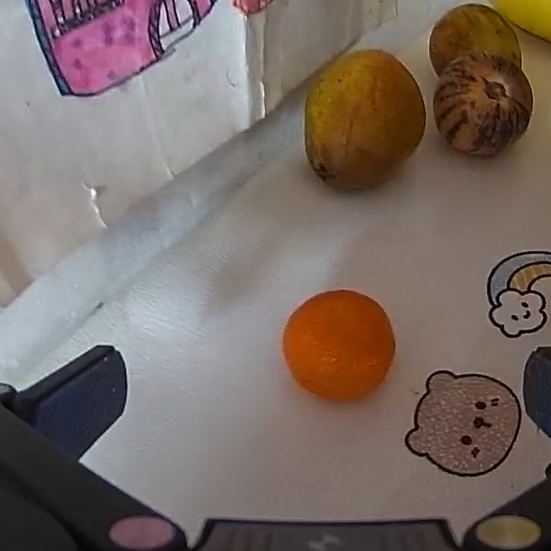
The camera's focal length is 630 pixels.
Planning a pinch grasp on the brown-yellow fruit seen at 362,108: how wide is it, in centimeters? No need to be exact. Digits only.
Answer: 5
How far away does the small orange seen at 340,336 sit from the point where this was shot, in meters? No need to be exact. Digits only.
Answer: 0.18
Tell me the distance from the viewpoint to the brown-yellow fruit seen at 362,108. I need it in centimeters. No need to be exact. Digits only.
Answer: 26
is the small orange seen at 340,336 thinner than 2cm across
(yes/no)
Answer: no
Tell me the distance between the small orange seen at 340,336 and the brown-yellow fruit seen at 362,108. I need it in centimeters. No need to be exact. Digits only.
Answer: 11
